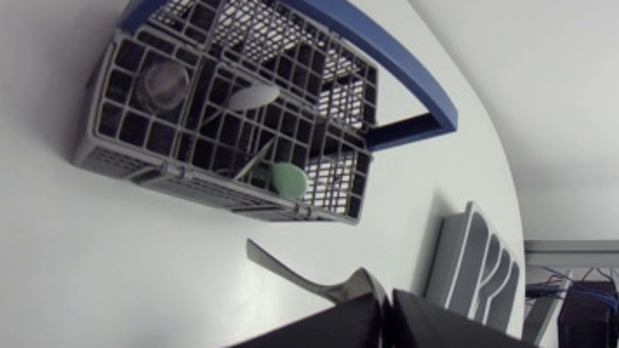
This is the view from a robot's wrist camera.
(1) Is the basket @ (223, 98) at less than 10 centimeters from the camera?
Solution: Nope
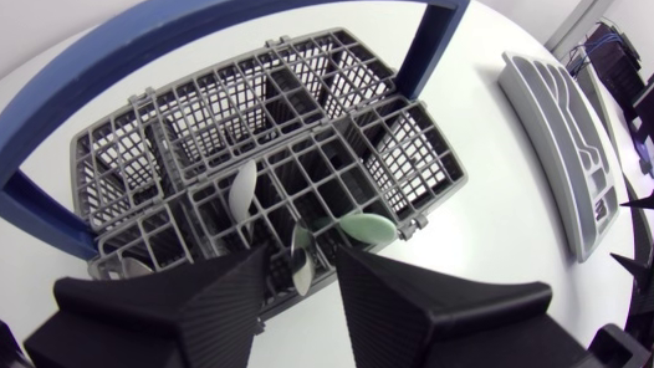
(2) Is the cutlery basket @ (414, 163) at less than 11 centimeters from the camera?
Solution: Nope
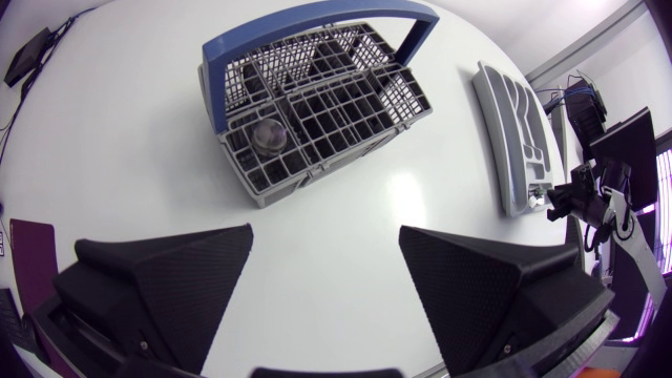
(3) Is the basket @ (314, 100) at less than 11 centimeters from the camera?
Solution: Nope
